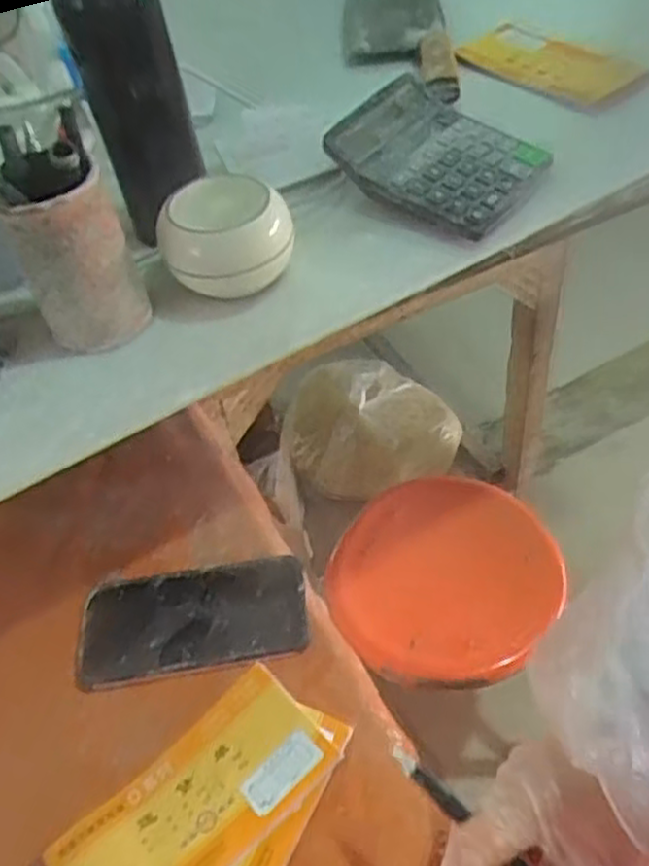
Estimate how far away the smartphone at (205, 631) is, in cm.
54.4
